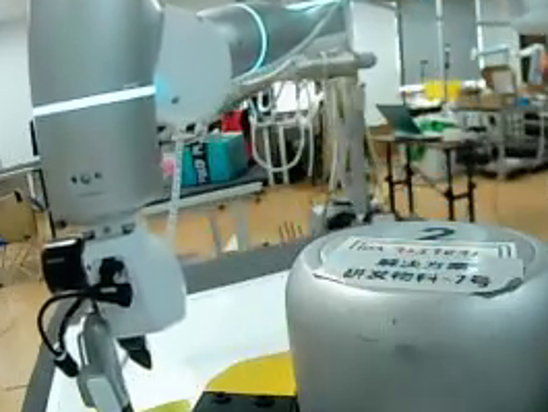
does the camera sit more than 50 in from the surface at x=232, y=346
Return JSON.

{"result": false}

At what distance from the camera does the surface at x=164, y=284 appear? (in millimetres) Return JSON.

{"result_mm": 331}

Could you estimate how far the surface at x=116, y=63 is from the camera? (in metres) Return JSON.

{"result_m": 0.266}

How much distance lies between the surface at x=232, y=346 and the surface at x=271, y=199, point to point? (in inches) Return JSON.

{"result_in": 152.6}

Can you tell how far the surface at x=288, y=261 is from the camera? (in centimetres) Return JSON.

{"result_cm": 79.7}

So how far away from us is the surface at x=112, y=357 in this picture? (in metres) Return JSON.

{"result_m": 0.311}

